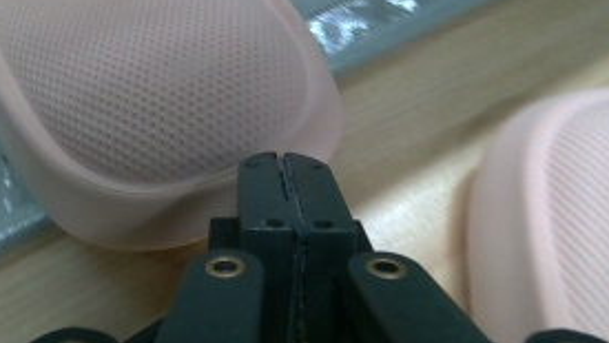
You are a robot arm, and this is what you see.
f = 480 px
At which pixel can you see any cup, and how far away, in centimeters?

I can't see the cup here.

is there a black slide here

no

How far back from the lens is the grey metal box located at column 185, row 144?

I can't spot any grey metal box.

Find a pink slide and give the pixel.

column 133, row 80

